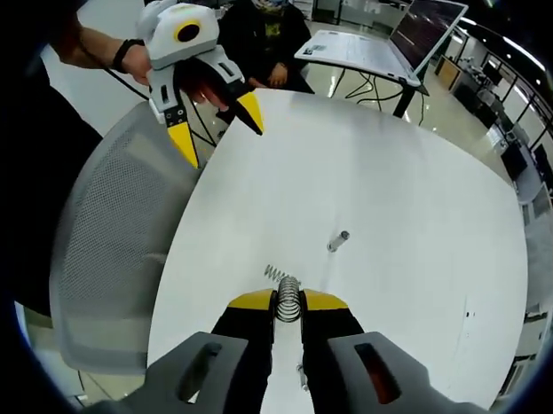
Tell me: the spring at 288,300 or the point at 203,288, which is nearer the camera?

the spring at 288,300

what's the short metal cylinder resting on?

it's on the white table.

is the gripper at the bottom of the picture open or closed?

it's mostly closed, with its tips around a coiled spring.

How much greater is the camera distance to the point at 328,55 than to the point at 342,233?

roughly 0.075 meters

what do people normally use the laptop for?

computer work

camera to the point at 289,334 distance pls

roughly 0.209 meters

